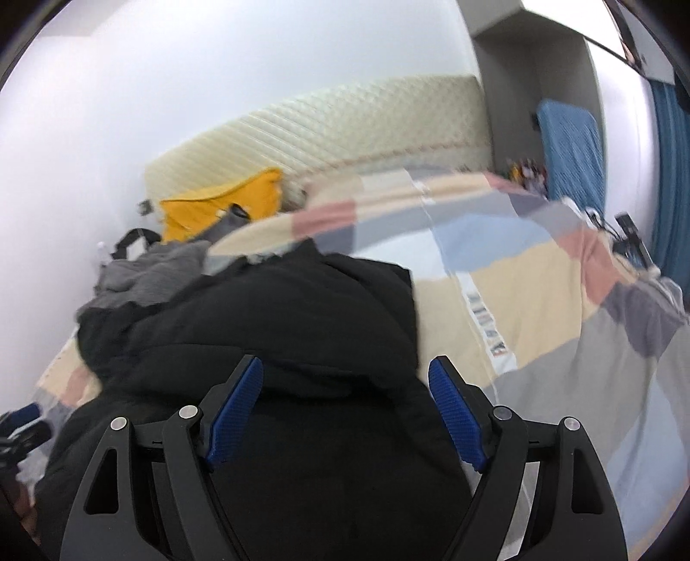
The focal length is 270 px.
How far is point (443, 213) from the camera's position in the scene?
1.938 ft

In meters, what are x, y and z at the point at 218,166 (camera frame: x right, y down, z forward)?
(-0.578, -0.565, 1.047)

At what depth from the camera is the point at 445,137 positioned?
955mm

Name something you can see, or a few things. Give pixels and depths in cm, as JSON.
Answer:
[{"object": "jacket", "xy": [280, 328], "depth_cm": 23.0}]

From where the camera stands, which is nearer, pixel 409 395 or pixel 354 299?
pixel 409 395

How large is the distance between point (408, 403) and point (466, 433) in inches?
5.20

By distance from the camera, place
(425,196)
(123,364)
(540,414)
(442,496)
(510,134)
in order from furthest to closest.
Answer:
(510,134) → (425,196) → (123,364) → (540,414) → (442,496)

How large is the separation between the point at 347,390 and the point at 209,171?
1.235 metres

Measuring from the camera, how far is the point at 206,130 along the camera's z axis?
1021 mm

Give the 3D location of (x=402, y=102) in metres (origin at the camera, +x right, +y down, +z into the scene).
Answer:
(0.252, -0.779, 0.899)

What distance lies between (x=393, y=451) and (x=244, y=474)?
11.5 centimetres

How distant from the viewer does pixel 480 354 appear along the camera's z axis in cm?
26.5

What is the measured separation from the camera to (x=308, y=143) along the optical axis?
1.010 m

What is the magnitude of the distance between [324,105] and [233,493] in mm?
1215

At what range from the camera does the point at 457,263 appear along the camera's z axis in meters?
0.439

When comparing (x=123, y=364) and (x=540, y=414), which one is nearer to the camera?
(x=540, y=414)

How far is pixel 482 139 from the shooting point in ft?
3.115

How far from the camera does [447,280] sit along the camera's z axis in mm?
410
